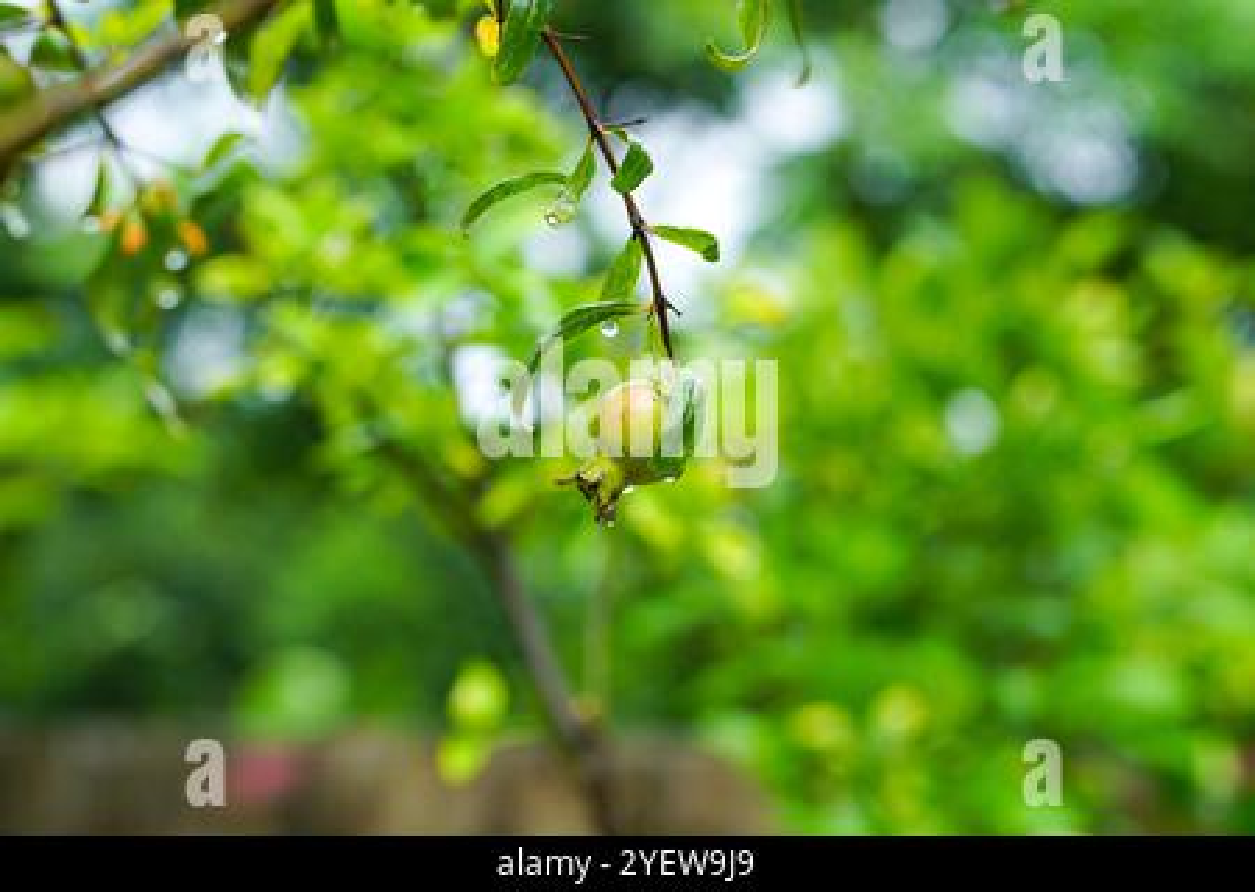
**Quick check: width of the thin twig at (626, 196)?**
The thin twig at (626, 196) is approximately 0.1 inches in width.

**Quick check: width of the unripe pomegranate at (637, 441)?**
The unripe pomegranate at (637, 441) is approximately 1.1 inches in width.

**How long does the unripe pomegranate at (637, 441) measure from end to end?**
The overall length of the unripe pomegranate at (637, 441) works out to 1.7 inches.

